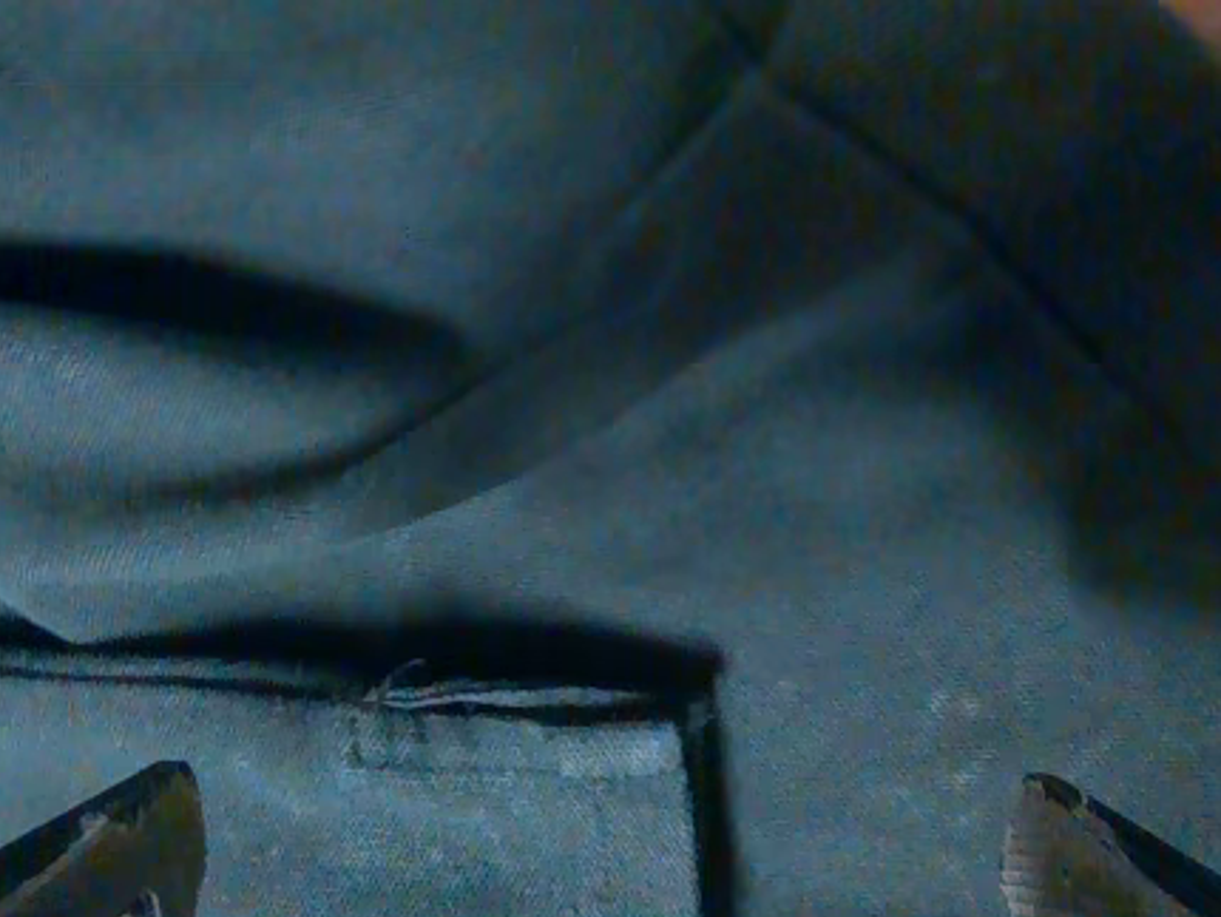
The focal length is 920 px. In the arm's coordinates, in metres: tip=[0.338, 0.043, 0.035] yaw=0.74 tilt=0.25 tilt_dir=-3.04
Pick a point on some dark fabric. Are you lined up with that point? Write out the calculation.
Dark fabric: pixel (805, 364)
Going straight down, the gripper lands at: (666, 660)
Gap right in the picture ≈ 0.017 m
Gap up in the picture ≈ 0.044 m
Picture right, in the arm's axes = (cos(yaw), sin(yaw)) = (cos(0.74), sin(0.74)) = (0.738, 0.674)
Picture up, in the arm's axes = (-sin(yaw), cos(yaw)) = (-0.674, 0.738)
Move = gap right × picture right + gap up × picture up = 0.017 × (0.738, 0.674) + 0.044 × (-0.674, 0.738) = (-0.017, 0.044) m
Goal = tip + move = (0.338, 0.043) + (-0.017, 0.044) = (0.321, 0.087) m
Distance to move = √((-0.017)² + 0.044²) = 0.047 m
Lined up (within 0.02 m)? 0.047 ≥ 0.02, so no
